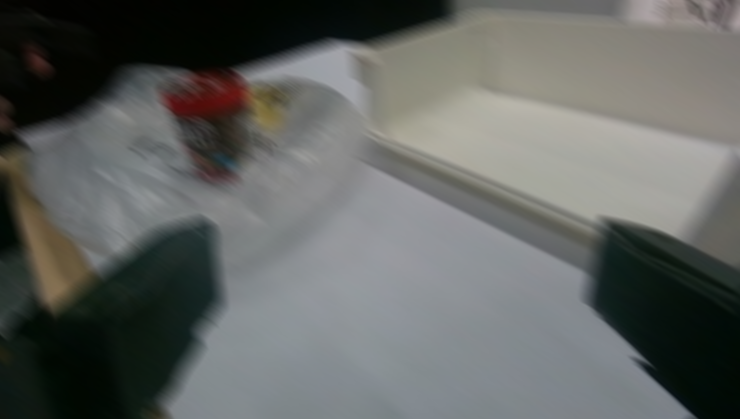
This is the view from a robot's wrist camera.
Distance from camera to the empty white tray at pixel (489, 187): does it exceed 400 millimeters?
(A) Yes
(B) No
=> B
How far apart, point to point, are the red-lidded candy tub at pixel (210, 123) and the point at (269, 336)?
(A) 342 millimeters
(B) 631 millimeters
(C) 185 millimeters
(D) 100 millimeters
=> C
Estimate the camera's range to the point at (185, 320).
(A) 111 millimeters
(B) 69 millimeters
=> B
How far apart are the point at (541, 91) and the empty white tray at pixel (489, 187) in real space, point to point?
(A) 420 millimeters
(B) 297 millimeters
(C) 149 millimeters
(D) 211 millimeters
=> D
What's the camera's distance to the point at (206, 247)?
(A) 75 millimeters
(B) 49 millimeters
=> A
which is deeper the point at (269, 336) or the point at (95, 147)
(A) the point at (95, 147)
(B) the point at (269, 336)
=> A
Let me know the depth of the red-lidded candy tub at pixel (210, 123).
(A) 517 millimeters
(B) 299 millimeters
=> B
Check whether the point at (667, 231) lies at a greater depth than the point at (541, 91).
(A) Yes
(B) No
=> B
